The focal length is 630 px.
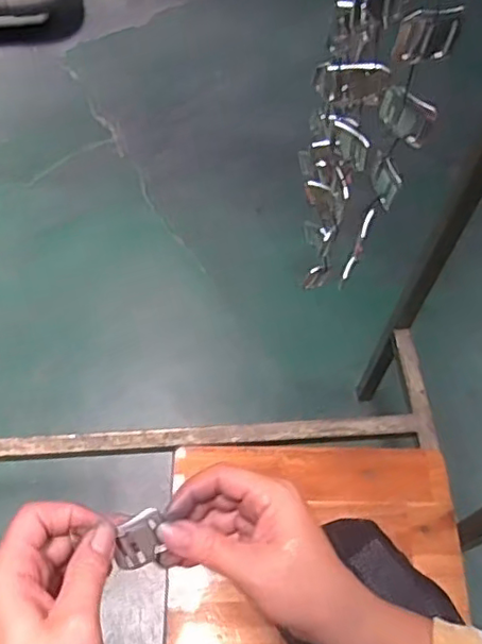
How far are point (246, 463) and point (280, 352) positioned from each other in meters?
0.703

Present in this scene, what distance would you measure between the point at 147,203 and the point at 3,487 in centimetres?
74.2

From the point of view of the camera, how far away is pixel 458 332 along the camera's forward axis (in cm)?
175.7

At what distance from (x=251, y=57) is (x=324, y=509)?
151.9cm

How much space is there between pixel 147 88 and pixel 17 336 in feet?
2.828

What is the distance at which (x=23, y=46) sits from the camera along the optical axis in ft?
6.274

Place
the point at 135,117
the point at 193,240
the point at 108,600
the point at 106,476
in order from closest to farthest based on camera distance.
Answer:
the point at 108,600 → the point at 106,476 → the point at 193,240 → the point at 135,117

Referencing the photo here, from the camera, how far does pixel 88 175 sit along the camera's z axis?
1623 mm

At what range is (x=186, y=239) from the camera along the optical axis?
1648mm

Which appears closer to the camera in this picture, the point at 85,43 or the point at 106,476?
the point at 106,476

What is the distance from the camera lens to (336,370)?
1.405 meters

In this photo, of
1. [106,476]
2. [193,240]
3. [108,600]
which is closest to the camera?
[108,600]

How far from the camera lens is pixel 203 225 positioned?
1.663 m

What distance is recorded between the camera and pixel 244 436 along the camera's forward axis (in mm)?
1013

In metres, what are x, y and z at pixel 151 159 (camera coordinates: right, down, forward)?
(-0.251, -0.452, 1.752)

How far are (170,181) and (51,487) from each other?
86.3 cm

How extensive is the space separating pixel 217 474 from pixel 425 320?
5.033 ft

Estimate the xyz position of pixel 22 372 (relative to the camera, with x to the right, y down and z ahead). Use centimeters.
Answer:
(-49.3, 11.4, 141.6)

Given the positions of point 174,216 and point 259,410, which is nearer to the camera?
point 259,410

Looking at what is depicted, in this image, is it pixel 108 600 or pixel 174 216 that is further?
pixel 174 216

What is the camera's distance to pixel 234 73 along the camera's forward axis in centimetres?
181.9

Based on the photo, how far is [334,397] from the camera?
1.402m

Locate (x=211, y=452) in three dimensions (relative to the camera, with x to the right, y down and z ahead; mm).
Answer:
(-33, 147, 716)
